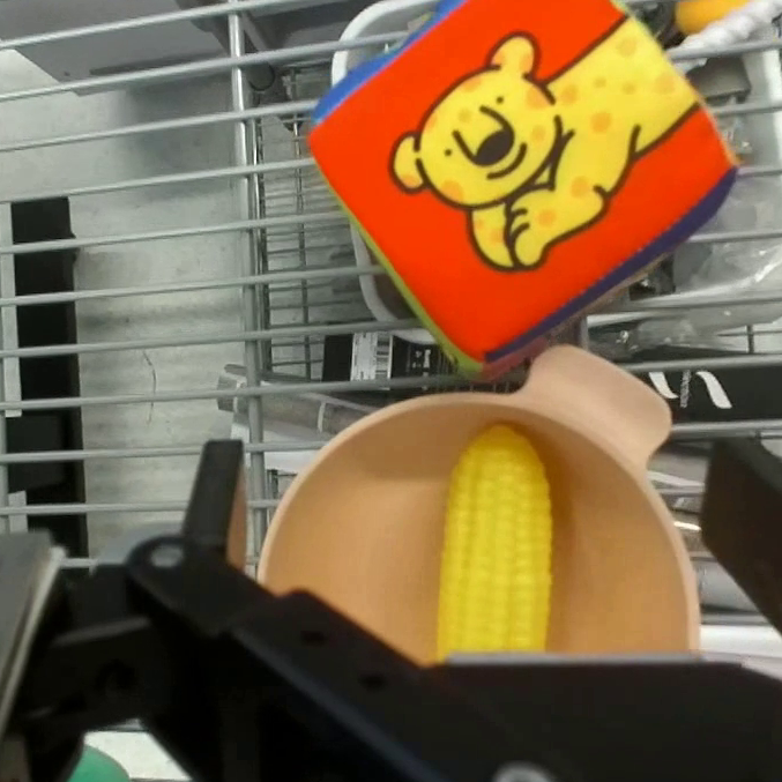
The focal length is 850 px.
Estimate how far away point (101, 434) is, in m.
1.06
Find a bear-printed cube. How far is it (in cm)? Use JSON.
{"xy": [515, 162], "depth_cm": 20.7}
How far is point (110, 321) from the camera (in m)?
1.06
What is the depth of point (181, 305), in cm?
104.6
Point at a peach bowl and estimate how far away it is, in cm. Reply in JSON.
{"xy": [357, 514], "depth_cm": 27.4}
